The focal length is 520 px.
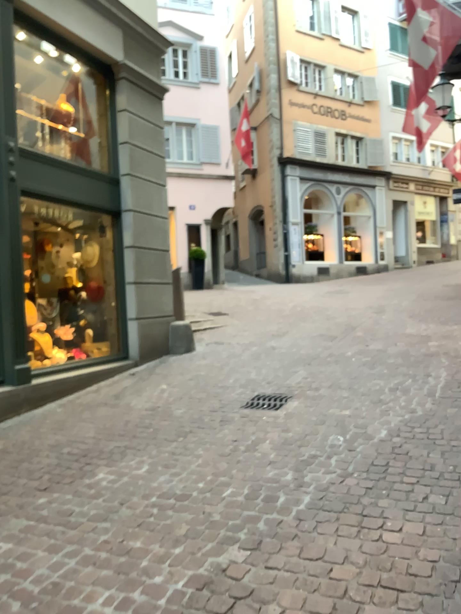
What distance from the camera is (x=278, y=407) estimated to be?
4445mm

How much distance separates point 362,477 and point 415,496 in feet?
1.17

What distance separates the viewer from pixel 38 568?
233cm

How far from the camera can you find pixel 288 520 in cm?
254

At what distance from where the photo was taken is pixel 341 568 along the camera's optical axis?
2.11m

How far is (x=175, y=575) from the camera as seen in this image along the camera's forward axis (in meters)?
2.18

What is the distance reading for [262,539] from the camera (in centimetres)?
238

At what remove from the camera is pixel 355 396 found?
4570 millimetres

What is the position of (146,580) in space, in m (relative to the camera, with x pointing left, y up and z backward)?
(0.35, -1.18, -2.17)

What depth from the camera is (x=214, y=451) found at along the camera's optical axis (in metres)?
3.59

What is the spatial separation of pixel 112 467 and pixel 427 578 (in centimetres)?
210

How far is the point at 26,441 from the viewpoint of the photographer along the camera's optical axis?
13.4 feet

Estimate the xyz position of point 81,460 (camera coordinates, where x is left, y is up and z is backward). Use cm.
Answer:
(103, -112, -360)

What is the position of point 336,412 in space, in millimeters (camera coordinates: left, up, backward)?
(-860, -907, -4176)

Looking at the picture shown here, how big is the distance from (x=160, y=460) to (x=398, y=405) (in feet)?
6.50
